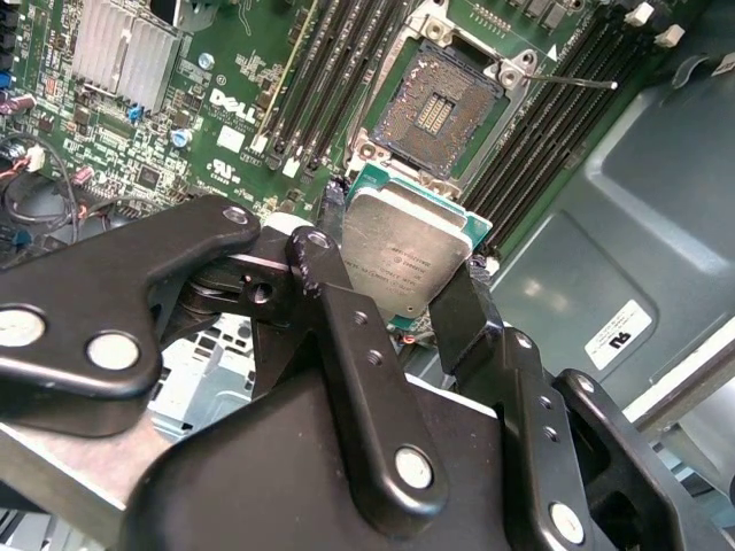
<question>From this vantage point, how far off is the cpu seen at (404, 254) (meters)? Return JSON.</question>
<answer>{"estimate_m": 0.147}</answer>
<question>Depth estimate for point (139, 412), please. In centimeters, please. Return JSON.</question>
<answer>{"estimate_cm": 6.2}</answer>
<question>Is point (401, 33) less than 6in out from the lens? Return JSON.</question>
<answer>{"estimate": false}</answer>
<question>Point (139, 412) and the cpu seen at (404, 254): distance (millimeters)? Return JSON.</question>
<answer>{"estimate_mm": 98}</answer>
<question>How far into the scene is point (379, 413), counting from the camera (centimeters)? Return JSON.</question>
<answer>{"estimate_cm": 6.9}</answer>
